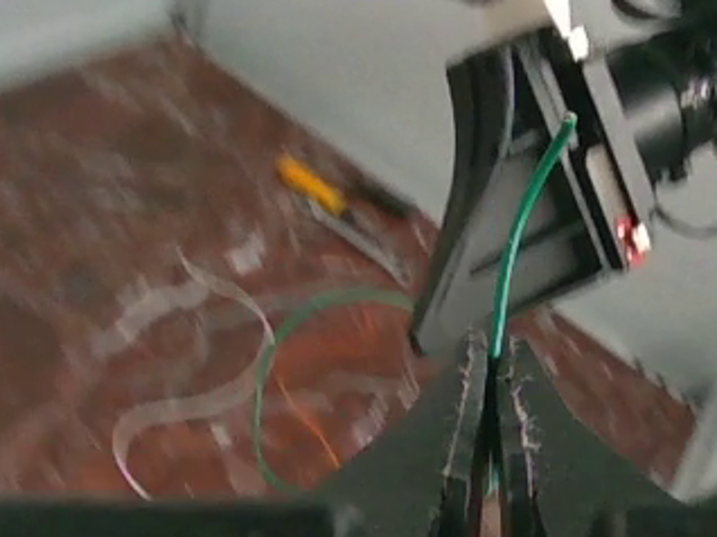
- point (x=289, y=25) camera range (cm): 98
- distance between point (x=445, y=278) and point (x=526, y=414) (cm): 23
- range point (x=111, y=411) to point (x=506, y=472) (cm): 59
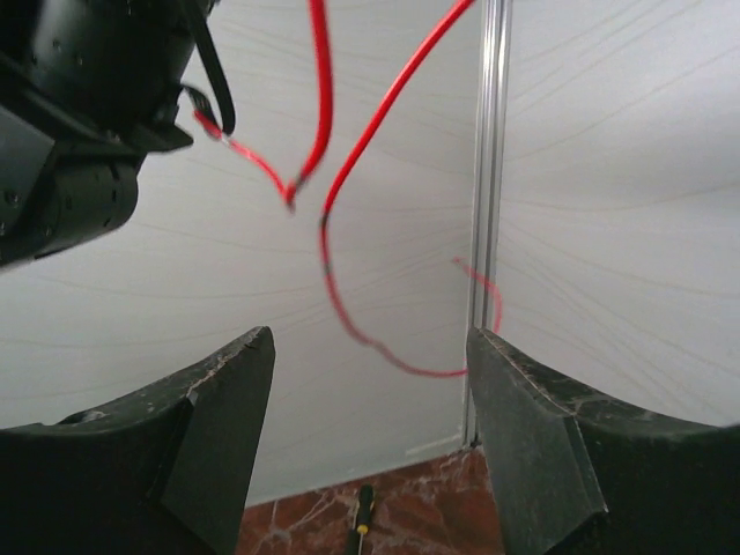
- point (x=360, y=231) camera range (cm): 71
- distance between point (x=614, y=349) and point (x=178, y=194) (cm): 59
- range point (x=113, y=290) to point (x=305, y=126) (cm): 35
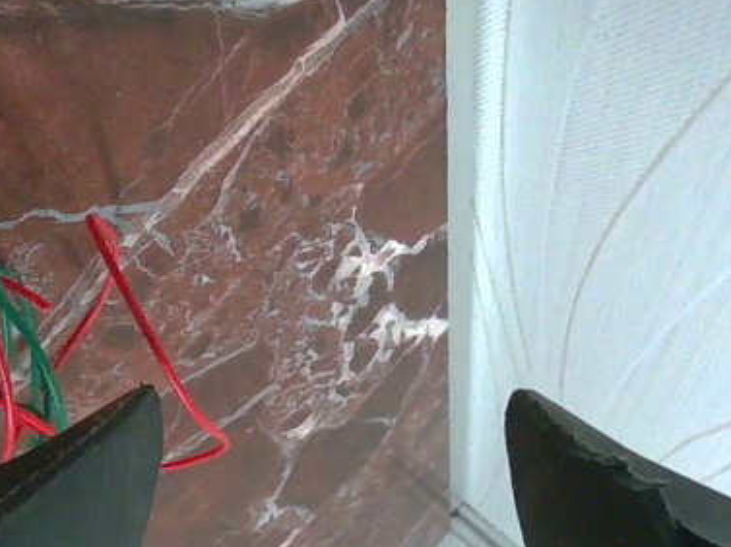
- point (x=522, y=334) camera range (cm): 46
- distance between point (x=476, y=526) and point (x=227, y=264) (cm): 67
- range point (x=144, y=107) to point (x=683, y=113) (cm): 18
